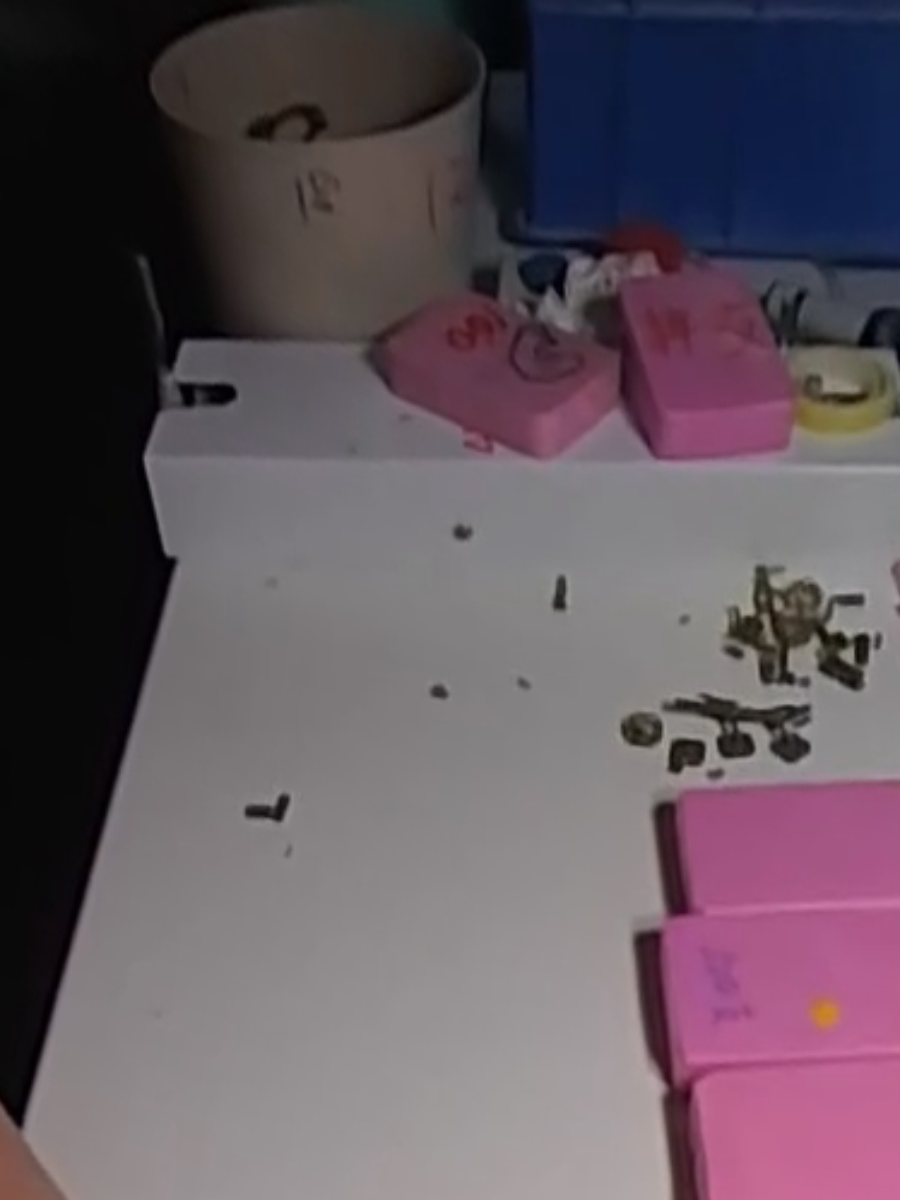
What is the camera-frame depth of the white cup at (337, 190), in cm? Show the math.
Edges: (148, 81), (486, 81)
True span across the line of sight: about 12.8 cm
Apparent span = 486 - 148 = 338 px
Focal length: about 1510 px
Distance from the camera = focal length * true span / apparent span = 1510 * 12.8 / 338 = 57.2 cm
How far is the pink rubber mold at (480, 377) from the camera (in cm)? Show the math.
Edges: (382, 333), (604, 418)
True span across the line of sight: about 8.1 cm
Apparent span = sqrt((604 - 382)^2 + (418 - 333)^2) = 238 px
Distance from the camera = focal length * true span / apparent span = 1510 * 8.1 / 238 = 51.4 cm
